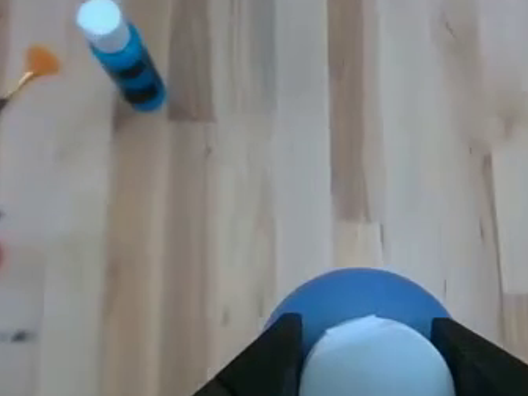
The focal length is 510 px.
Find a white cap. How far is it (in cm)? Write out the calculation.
Pixel: (102, 22)
Endpoints: (89, 40), (119, 10)
Span in the image = √((119 - 89)² + (40 - 10)²) = 42 px
True span ≈ 2.6 cm
Distance from the camera = focal length · true span / span in the image = 510 · 2.6 / 42 = 31.6 cm
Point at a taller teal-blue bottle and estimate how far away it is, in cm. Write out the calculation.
Pixel: (120, 51)
Endpoints: (104, 67), (142, 41)
Span in the image = √((142 - 104)² + (67 - 41)²) = 46 px
True span ≈ 3.1 cm
Distance from the camera = focal length · true span / span in the image = 510 · 3.1 / 46 = 34.4 cm
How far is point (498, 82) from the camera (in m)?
0.428
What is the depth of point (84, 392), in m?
0.368
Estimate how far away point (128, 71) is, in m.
0.351
